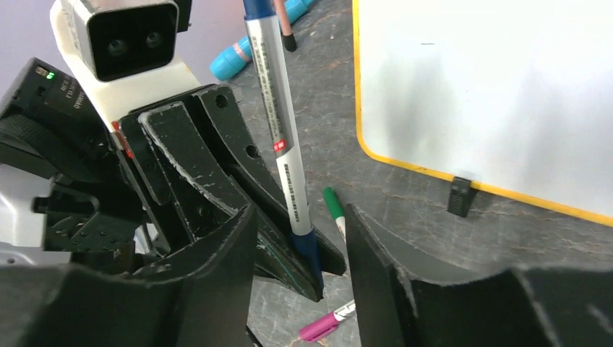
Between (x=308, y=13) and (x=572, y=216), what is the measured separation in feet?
1.526

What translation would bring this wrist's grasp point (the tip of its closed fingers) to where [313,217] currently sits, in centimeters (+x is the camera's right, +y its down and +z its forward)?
(1.1, 3.1, 20.1)

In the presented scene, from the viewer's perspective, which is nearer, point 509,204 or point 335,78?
point 509,204

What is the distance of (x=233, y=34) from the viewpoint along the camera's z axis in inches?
25.41

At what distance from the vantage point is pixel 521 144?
0.207 meters

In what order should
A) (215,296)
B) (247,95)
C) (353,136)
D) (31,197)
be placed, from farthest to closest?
1. (247,95)
2. (353,136)
3. (31,197)
4. (215,296)

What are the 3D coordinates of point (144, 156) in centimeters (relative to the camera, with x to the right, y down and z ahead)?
(-8.0, -0.9, 15.5)

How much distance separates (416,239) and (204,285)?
0.796ft

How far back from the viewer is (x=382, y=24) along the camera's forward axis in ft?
0.829

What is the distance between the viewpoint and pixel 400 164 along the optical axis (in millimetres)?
289

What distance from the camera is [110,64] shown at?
0.148 m

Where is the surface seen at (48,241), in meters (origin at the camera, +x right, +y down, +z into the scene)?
(-0.192, 0.050, 0.231)

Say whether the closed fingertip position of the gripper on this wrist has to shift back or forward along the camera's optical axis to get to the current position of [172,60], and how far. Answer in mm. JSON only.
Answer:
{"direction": "forward", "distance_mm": 24}

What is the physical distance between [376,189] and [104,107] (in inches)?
9.59

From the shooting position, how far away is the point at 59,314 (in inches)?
1.30

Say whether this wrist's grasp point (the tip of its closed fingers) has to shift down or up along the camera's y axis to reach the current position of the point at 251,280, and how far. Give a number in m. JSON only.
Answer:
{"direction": "down", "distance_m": 0.026}

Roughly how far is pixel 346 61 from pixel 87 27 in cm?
34.2

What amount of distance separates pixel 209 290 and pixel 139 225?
229mm

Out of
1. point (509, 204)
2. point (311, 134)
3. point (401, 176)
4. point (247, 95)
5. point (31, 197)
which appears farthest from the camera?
point (247, 95)

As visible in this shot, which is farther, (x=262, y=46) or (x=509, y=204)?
(x=509, y=204)

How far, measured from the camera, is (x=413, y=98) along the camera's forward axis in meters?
0.251

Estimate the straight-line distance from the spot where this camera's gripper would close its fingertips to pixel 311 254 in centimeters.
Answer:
2.2

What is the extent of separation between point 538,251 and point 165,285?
0.855 feet

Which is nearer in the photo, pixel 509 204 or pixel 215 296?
pixel 215 296

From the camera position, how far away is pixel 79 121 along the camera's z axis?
209mm

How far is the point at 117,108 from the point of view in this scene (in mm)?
159

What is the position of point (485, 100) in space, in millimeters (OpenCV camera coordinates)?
(122, -50, 210)
